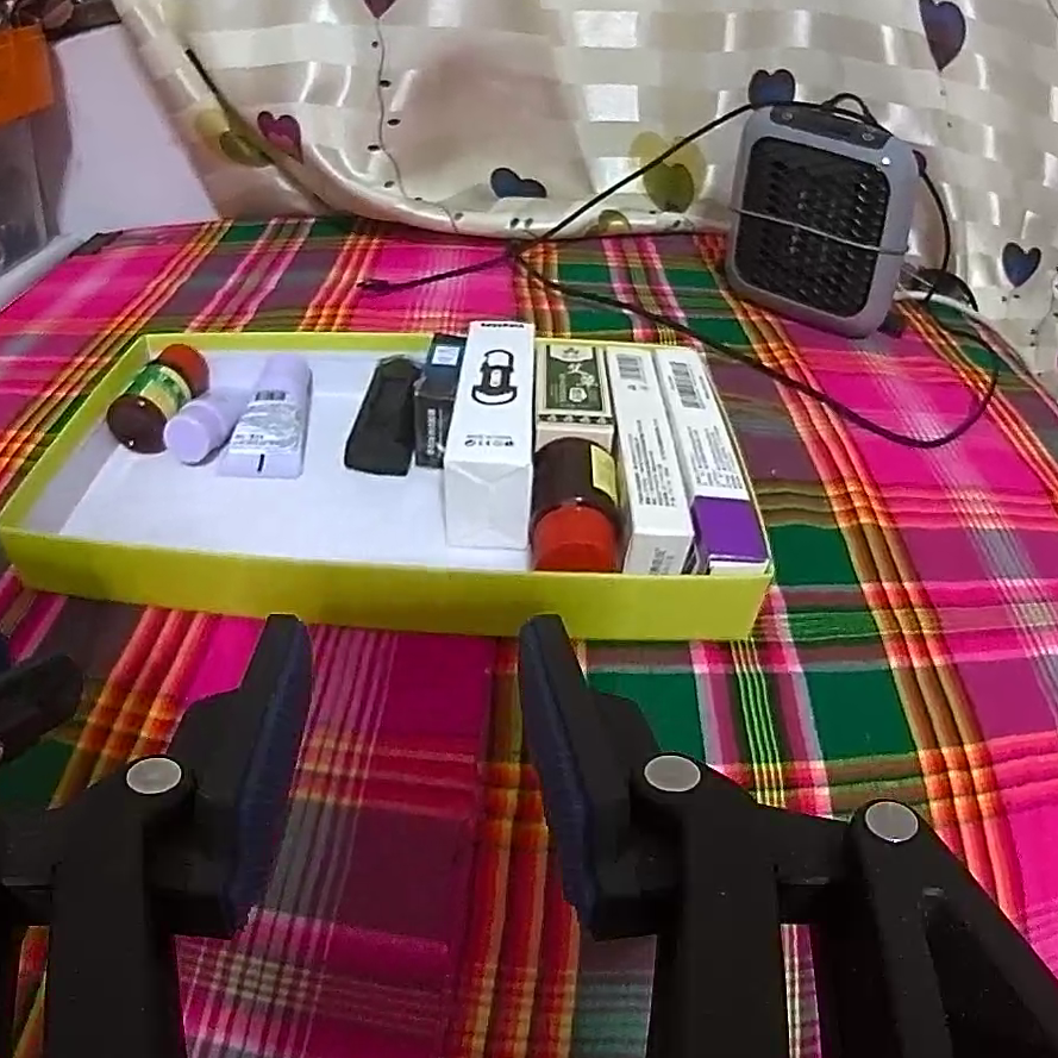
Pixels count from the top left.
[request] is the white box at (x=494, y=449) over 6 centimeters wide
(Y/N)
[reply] N.
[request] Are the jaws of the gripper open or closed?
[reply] The jaws of the gripper are open.
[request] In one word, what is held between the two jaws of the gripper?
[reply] Nothing
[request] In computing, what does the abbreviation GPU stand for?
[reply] Graphics processing unit
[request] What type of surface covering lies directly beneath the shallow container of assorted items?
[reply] The shallow container rests on a plaid cloth.
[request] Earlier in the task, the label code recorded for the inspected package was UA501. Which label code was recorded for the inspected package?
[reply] The recorded label code was UA501.
